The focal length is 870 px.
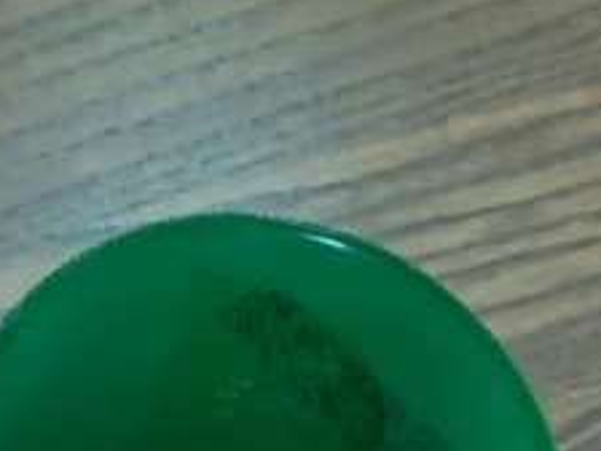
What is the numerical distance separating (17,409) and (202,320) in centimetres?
2.0

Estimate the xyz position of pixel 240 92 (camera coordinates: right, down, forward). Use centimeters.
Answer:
(-1.4, -3.0, 19.9)

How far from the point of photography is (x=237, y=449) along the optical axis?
0.270 feet

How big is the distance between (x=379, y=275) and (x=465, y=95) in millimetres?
128

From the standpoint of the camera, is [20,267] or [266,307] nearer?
[266,307]

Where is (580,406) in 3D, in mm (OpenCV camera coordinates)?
(62, 40, 196)

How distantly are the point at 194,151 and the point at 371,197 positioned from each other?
41 millimetres

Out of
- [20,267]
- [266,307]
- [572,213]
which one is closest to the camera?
[266,307]

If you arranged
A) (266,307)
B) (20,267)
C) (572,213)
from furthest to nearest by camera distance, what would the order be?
(572,213), (20,267), (266,307)

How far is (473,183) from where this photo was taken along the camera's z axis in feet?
0.668

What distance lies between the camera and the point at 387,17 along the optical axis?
8.26 inches

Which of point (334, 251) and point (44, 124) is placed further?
point (44, 124)

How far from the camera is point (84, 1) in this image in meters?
0.198

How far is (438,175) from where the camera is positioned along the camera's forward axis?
0.203 metres

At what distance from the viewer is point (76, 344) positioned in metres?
0.085

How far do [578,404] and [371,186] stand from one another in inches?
2.62

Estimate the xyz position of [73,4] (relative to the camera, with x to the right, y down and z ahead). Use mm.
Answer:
(-52, -51, 197)

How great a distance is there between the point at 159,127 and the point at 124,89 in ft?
0.039

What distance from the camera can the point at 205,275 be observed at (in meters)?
0.089

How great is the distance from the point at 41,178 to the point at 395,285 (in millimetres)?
119

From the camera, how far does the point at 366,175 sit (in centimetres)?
20.0

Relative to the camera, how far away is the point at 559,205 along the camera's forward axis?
0.206 meters

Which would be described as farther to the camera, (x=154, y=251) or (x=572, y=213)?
(x=572, y=213)
